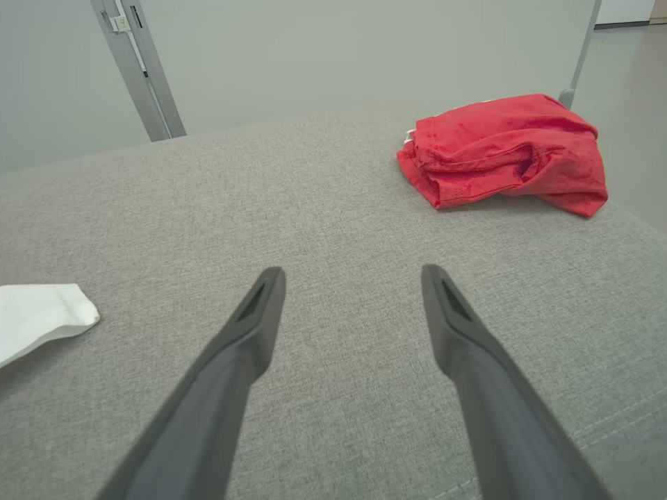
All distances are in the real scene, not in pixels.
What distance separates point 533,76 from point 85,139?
1.003m

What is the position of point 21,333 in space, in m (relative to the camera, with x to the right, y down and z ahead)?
(-0.176, 0.047, 0.188)

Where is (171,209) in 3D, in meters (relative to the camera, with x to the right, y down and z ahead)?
(-0.136, -0.034, 0.288)

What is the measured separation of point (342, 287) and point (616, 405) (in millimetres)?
160

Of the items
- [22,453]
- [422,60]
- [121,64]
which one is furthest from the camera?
[422,60]

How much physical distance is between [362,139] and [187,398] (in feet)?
1.143

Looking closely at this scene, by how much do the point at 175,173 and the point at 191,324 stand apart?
18.8 cm

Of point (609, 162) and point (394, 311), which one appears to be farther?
point (609, 162)

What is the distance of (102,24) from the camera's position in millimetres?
535

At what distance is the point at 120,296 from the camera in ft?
0.725

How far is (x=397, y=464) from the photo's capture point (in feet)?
0.505

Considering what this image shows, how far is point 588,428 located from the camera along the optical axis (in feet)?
0.531

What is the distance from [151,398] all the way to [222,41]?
2.047 ft

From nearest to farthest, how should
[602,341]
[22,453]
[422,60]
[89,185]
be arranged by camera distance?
1. [22,453]
2. [602,341]
3. [89,185]
4. [422,60]

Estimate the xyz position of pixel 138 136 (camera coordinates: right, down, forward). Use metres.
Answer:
(-0.377, -0.219, 0.656)

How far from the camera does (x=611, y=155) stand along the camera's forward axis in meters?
1.524

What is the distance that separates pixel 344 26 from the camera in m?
0.636

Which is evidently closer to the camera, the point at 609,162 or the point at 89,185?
the point at 89,185

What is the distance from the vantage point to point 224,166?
0.340m

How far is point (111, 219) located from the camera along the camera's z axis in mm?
282

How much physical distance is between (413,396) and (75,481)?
16.3 cm

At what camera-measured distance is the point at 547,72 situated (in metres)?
0.824

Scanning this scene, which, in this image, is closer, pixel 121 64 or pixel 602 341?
pixel 602 341
